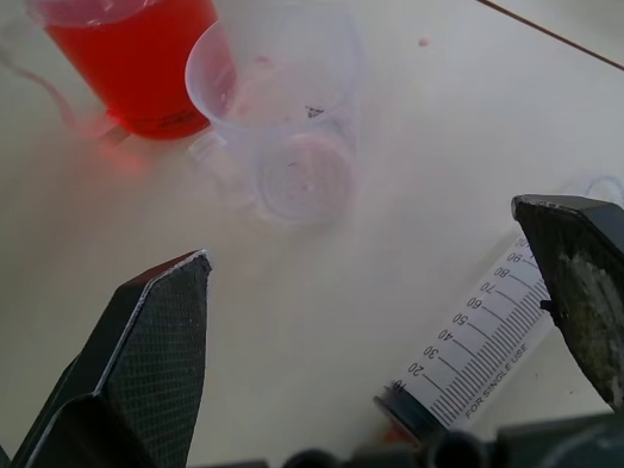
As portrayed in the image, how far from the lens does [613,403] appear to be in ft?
0.227

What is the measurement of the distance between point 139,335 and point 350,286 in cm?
16.9

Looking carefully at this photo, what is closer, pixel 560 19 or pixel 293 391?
pixel 293 391

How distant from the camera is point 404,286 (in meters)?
0.230

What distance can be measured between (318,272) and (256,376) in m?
0.058

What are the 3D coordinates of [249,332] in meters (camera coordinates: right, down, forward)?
(-0.030, 0.047, 0.226)

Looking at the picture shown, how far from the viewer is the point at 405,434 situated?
0.198 metres

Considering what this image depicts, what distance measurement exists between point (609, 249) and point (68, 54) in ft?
0.834

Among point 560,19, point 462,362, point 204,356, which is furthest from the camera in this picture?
point 560,19

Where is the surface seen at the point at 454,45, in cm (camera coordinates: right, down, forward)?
(9.3, -12.3, 30.1)

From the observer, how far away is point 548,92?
282mm

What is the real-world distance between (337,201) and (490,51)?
14.9cm

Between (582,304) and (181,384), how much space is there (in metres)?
0.068

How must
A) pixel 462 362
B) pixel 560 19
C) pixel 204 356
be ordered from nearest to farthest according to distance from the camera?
pixel 204 356 → pixel 462 362 → pixel 560 19

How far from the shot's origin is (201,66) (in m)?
0.250

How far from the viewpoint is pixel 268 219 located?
0.253 meters

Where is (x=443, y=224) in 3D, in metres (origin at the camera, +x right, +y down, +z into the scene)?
(0.069, -0.005, 0.245)

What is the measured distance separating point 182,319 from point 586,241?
0.228ft

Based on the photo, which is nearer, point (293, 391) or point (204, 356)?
point (204, 356)

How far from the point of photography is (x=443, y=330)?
217mm

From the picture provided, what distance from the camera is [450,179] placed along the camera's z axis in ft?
0.842

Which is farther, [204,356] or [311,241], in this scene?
[311,241]

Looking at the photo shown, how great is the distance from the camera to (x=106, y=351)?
0.214ft
